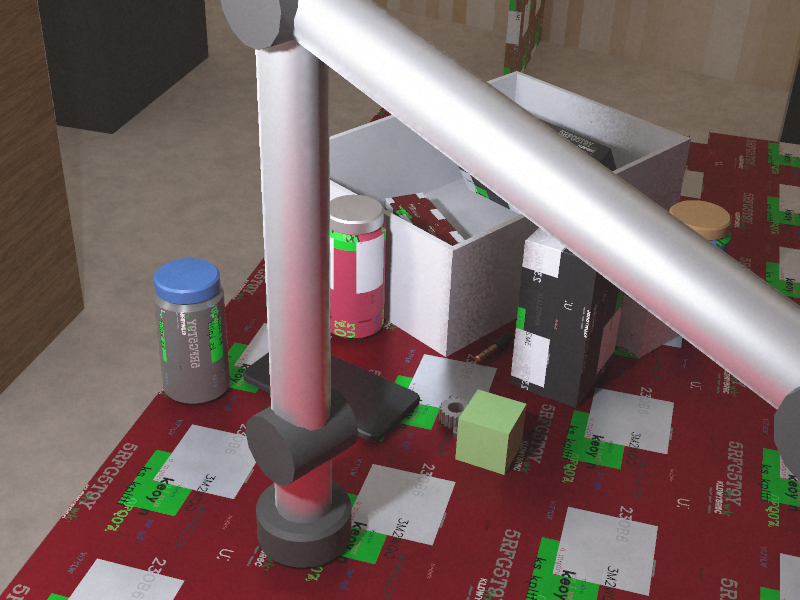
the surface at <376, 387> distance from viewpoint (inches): 40
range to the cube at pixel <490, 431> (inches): 36
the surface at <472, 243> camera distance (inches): 40
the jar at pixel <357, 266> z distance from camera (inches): 41
